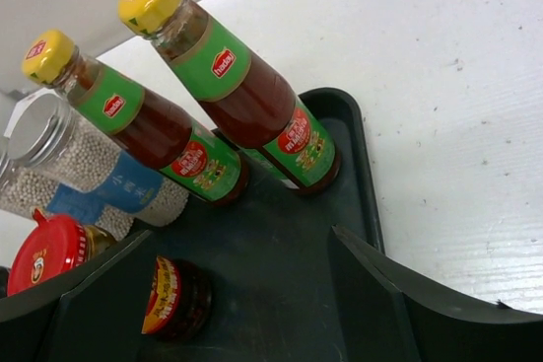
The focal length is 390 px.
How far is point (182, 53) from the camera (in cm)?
19.1
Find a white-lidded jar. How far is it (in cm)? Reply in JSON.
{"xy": [53, 143], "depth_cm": 27.5}
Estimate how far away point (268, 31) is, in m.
0.423
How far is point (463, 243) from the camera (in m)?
0.235
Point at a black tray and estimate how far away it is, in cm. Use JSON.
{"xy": [268, 355], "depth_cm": 27.4}
